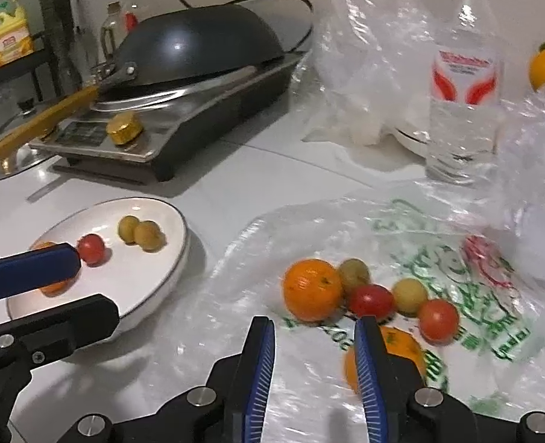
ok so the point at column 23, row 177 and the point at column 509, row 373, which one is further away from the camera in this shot point at column 23, row 177
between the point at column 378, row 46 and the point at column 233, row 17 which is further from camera point at column 233, row 17
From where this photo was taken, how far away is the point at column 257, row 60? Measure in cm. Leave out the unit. 52.8
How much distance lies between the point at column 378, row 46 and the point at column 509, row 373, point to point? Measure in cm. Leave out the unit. 29.2
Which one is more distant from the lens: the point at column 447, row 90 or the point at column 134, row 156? point at column 134, row 156
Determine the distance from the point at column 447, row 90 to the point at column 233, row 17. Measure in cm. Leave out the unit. 39.1
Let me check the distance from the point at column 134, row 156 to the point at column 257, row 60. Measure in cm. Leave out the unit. 26.5
